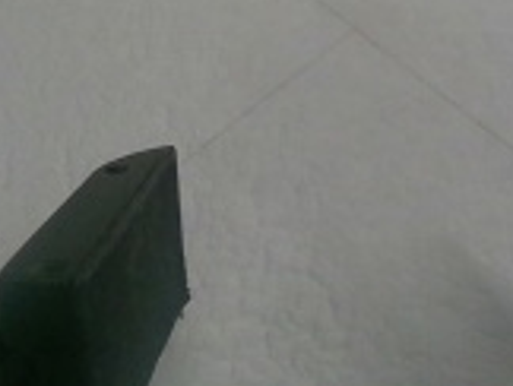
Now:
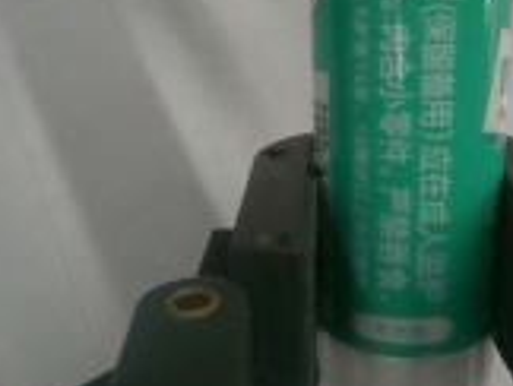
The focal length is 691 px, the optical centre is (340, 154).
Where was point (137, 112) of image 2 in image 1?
out of view
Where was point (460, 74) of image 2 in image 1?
out of view
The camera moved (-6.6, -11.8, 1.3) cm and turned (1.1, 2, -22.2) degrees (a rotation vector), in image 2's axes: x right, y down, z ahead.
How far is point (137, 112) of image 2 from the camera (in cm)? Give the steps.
In image 1: out of view, so can't triangulate
Depth ≈ 16.1 cm
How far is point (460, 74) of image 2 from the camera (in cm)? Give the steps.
In image 1: out of view, so can't triangulate
Depth ≈ 8.1 cm
